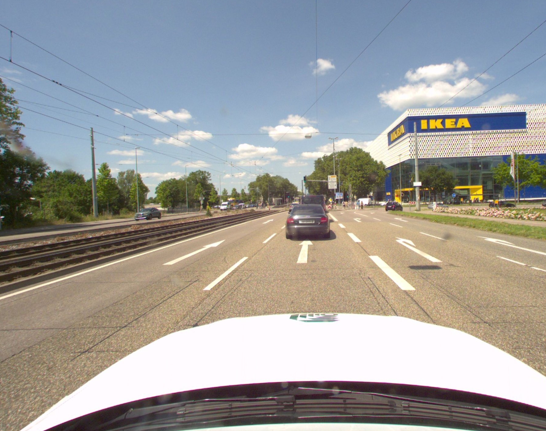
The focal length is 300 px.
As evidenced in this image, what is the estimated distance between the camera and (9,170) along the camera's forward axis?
30.8 m

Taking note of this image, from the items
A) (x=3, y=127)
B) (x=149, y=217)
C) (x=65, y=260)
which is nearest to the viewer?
(x=65, y=260)

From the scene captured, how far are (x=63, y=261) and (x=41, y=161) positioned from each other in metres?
27.6

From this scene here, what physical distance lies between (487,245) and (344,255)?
16.6ft

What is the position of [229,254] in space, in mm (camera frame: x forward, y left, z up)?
(9103, 1202, -1133)

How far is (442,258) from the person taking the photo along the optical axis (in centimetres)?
723

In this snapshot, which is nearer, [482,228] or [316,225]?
[316,225]

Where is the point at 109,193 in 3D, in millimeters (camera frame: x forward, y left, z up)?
(46762, 23364, 3266)

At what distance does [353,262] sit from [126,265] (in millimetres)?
5814

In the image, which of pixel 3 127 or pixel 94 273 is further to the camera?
pixel 3 127

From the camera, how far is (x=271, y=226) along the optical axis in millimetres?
19201

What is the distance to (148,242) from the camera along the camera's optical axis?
43.6ft

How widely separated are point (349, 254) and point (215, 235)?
8127 millimetres

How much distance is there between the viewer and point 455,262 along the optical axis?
679 centimetres

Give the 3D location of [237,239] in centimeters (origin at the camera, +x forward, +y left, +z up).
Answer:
(1298, 141, -97)

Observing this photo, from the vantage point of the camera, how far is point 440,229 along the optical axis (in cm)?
1396

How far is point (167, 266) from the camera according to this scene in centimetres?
788

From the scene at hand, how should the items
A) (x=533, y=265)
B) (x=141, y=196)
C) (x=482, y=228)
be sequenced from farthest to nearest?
(x=141, y=196) → (x=482, y=228) → (x=533, y=265)

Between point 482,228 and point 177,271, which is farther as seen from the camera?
point 482,228

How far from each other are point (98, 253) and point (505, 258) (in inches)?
521

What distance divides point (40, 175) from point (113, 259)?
92.0 ft

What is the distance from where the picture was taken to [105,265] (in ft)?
26.9

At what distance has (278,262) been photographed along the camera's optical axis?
7598 millimetres
